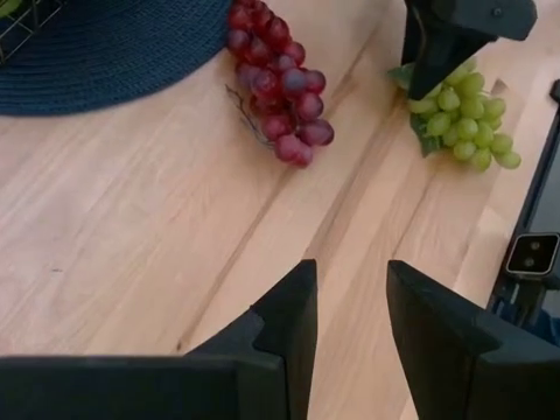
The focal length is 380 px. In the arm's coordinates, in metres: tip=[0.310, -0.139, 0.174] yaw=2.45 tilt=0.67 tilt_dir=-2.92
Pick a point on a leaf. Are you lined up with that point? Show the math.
Leaf: pixel (399, 74)
Where the gripper would land, going straight down: (222, 277)
Gap right in the picture: about 0.139 m
Gap up in the picture: about 0.174 m
Picture right, in the arm's axes = (cos(yaw), sin(yaw)) = (cos(2.45), sin(2.45)) = (-0.770, 0.638)
Picture up, in the arm's axes = (-sin(yaw), cos(yaw)) = (-0.638, -0.770)
Move = gap right * picture right + gap up * picture up = 0.139 * (-0.770, 0.638) + 0.174 * (-0.638, -0.770) = (-0.218, -0.045) m
New position = tip + move = (0.310, -0.139) + (-0.218, -0.045) = (0.092, -0.184) m
Distance to move = sqrt((-0.218)^2 + (-0.045)^2) = 0.223 m
Lined up (within 0.02 m)? 0.223 >= 0.02, so no
